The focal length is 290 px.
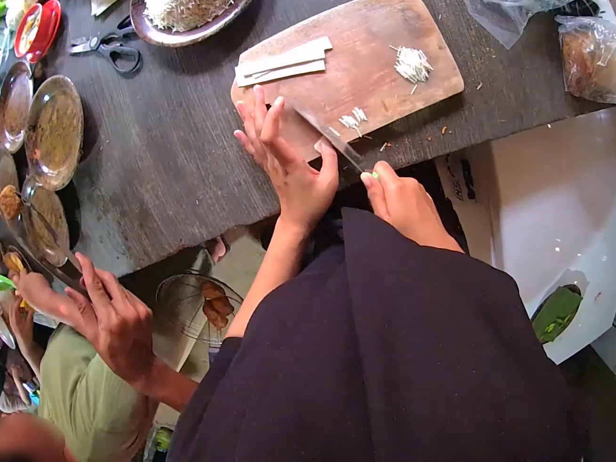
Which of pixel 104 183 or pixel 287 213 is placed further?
pixel 104 183

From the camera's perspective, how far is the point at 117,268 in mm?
431

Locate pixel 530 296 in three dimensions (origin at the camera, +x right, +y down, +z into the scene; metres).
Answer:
(0.504, 0.153, 0.504)

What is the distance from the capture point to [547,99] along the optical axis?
11.35 inches

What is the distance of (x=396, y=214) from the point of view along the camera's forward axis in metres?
0.30

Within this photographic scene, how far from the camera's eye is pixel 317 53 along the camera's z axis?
286mm

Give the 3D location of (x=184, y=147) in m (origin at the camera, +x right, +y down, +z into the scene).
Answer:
(-0.166, -0.110, 0.352)

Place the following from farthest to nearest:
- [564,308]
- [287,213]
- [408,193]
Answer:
[564,308]
[287,213]
[408,193]

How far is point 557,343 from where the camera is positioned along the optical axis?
2.046ft

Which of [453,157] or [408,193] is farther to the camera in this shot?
[453,157]

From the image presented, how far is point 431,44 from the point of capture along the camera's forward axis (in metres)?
0.27

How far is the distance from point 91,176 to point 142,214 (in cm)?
12.3

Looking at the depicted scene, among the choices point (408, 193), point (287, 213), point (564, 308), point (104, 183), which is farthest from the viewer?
point (564, 308)

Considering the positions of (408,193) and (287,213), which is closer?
(408,193)

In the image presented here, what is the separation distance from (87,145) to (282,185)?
0.34 meters

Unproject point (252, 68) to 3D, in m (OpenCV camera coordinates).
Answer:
(-0.069, -0.190, 0.298)

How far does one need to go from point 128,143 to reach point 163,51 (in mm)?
140

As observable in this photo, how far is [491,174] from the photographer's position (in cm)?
46.0

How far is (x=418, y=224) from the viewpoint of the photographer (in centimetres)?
29.3

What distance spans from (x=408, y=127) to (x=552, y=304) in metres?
0.58

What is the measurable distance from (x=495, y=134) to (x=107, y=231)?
0.62 m

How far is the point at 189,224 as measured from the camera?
0.39 metres

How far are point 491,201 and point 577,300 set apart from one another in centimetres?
42.5
